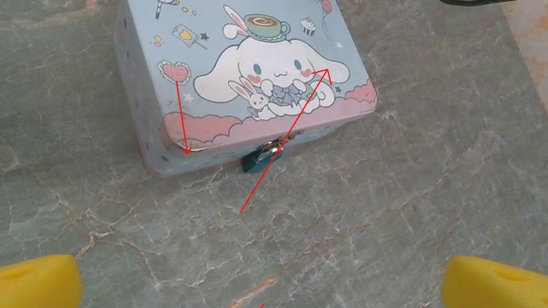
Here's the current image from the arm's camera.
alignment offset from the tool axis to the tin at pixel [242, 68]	left 0.012 m, up 0.005 m
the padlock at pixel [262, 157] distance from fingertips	0.185 m
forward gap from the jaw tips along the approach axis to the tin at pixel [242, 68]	0.170 m
